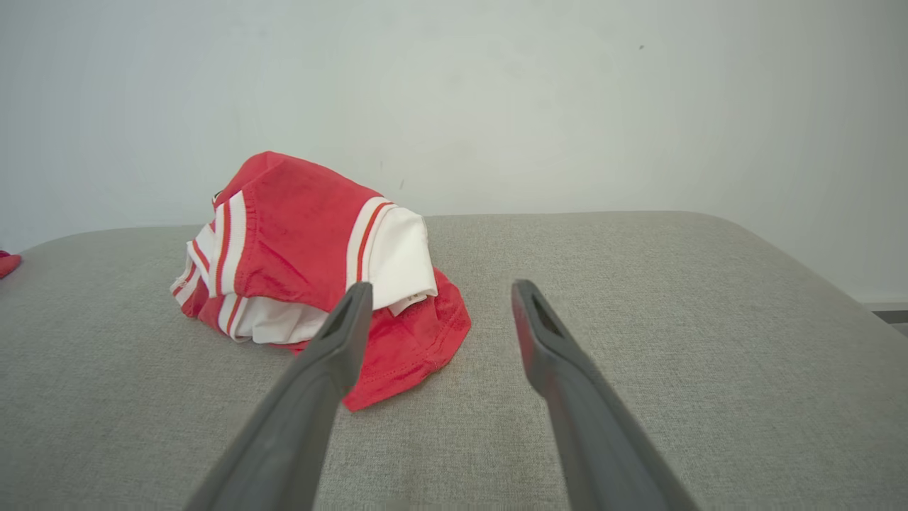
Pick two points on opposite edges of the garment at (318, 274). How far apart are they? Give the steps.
Actual size ≈ 17.2 cm
Endpoints: (215, 215), (454, 352)
Size in the image = √((454 − 215)² + (352 − 215)²) = 275 px
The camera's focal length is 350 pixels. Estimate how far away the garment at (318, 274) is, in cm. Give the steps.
Depth = focal length × actual size ÷ size in the image = 350 × 17.2 ÷ 275 = 21.9 cm
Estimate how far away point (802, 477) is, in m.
0.17
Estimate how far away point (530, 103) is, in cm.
54.5
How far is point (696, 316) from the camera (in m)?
0.27
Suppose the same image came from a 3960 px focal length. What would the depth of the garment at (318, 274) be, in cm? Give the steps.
Depth = focal length × actual size ÷ size in the image = 3960 × 17.2 ÷ 275 = 247.7 cm
